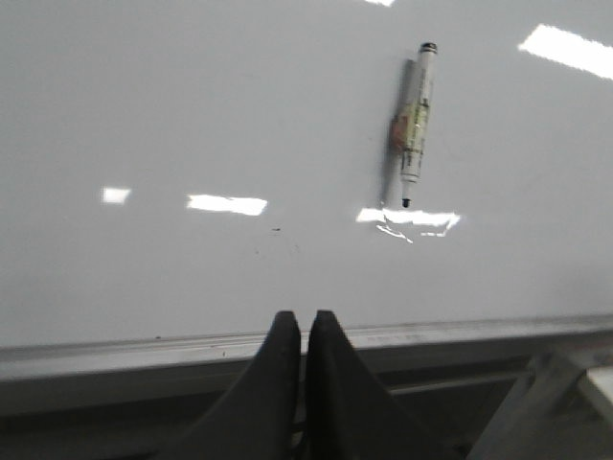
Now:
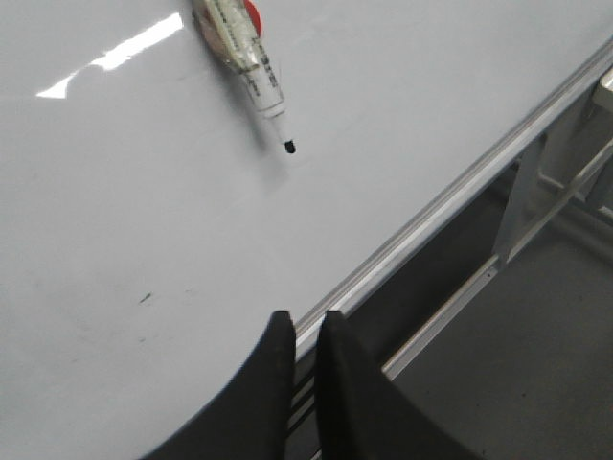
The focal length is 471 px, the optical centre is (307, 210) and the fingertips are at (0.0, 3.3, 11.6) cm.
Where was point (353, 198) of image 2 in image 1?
[412, 274]
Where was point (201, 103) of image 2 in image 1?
[371, 156]
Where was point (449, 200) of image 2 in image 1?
[466, 331]
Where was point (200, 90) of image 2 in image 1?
[375, 150]
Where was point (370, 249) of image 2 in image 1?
[401, 318]
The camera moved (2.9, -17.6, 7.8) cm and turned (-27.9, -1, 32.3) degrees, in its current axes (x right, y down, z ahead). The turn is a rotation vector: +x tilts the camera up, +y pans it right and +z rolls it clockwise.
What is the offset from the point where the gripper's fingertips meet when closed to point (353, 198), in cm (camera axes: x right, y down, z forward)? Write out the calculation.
In image 1: (412, 274)
Lens distortion: small
With the camera's turn undone = (412, 274) rotated by (27.9, 1, -32.3) degrees = (381, -28)
Shift in y = -28 − 198 = -226 px
Pixels from centre = -28 − 210 = -238 px
Depth = (focal length × move down − pixels from centre × move ahead) ÷ shift = (471 × (-17.6) − (-238) × 7.8) ÷ (-226) = (-8289.6 − (-1856.4)) ÷ (-226) = -6433.2 ÷ (-226) = 28.5 cm
Right of the camera = (x − centre x) × depth ÷ focal length = (353 − 307) × 28.5 ÷ 471 = 2.8 cm
Down from the camera = (y − centre y) × depth ÷ focal length = (198 − 210) × 28.5 ÷ 471 = -0.7 cm
Offset = (right, down, depth) − fingertips = (2.8, -0.7, 28.5) − (0.0, 3.3, 11.6) = (2.8, -4.0, 16.9) cm
Between the fingers? no
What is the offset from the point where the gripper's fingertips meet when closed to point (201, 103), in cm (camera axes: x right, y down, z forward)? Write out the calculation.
In image 1: (371, 156)
Lens distortion: small
With the camera's turn undone = (371, 156) rotated by (27.9, 1, -32.3) degrees = (273, -137)
Shift in y = -137 − 103 = -240 px
Pixels from centre = -137 − 210 = -347 px
Depth = (focal length × move down − pixels from centre × move ahead) ÷ shift = (471 × (-17.6) − (-347) × 7.8) ÷ (-240) = (-8289.6 − (-2706.6)) ÷ (-240) = -5583 ÷ (-240) = 23.3 cm
Right of the camera = (x − centre x) × depth ÷ focal length = (201 − 307) × 23.3 ÷ 471 = -5.2 cm
Down from the camera = (y − centre y) × depth ÷ focal length = (103 − 210) × 23.3 ÷ 471 = -5.3 cm
Offset = (right, down, depth) − fingertips = (-5.2, -5.3, 23.3) − (0.0, 3.3, 11.6) = (-5.2, -8.6, 11.7) cm
Between the fingers? no
